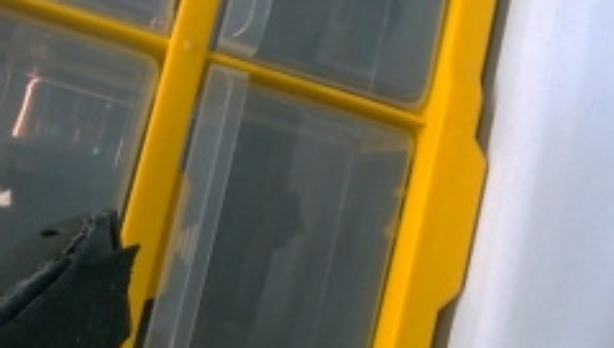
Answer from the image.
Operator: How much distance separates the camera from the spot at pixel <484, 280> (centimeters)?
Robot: 19.2
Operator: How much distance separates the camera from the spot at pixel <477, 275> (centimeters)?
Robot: 19.7
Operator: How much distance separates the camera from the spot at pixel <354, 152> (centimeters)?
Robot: 20.7
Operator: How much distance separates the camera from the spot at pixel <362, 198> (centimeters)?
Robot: 20.7
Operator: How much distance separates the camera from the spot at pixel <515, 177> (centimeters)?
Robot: 19.0
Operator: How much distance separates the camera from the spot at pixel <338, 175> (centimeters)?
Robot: 20.5
